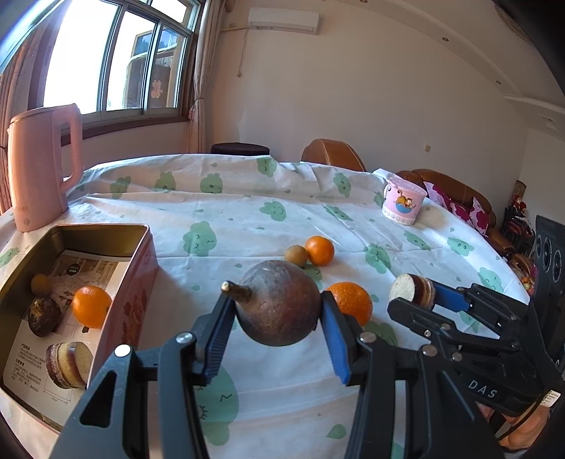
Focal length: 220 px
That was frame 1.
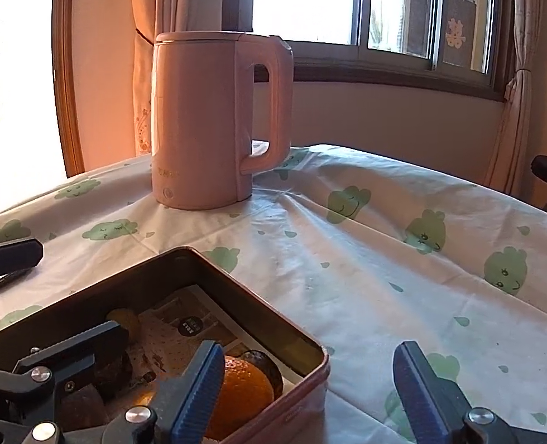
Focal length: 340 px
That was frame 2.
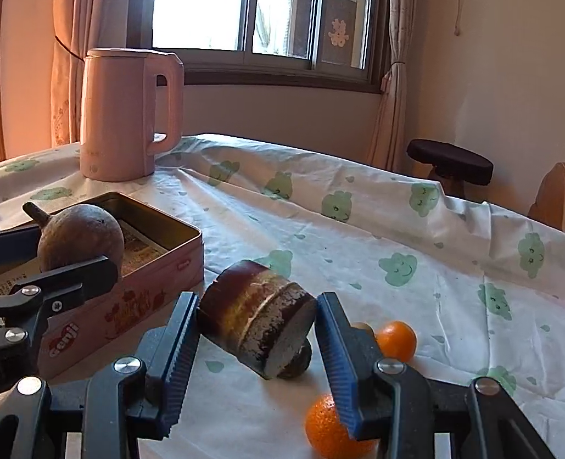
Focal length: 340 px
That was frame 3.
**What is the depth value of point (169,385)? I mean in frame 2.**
9.0 cm

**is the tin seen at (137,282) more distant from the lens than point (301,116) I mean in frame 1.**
No

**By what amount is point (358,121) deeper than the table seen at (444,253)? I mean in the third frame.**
180.4 cm

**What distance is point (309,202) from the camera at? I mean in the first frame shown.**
42.1 cm

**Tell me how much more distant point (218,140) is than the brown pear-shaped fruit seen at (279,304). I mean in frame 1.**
223.8 cm

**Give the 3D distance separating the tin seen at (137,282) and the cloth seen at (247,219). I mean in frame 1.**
20.4 cm

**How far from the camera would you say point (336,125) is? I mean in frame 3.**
204.9 cm

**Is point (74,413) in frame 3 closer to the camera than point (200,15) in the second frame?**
Yes

